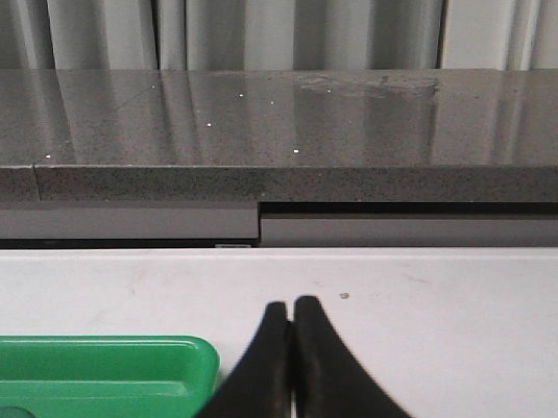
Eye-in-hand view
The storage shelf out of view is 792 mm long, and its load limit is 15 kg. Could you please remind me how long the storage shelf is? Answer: The storage shelf is 792 mm long.
Looking at this photo, what's the depth of the surface at <485, 382>? In cm, please. Answer: 37.9cm
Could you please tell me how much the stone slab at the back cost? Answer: I'm afraid the photo can't tell me what the slab cost.
So how far away from us is the green tray near <83, 377> in this picture? In cm, please. Answer: 38.4cm
Could you figure out which of the surface at <24, 274> and the surface at <380, 15> is farther away? Answer: the surface at <380, 15>
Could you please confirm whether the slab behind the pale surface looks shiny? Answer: Yes, it has a glossy look with visible reflections.
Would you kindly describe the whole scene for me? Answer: A pale work surface fills the lower half of the view, with part of a green, tray-like object at the lower left and a dark, pointed gripper at the bottom centre. Behind the surface is a dark, glossy stone-like slab, with light vertical panels or folds along the top of the photo.
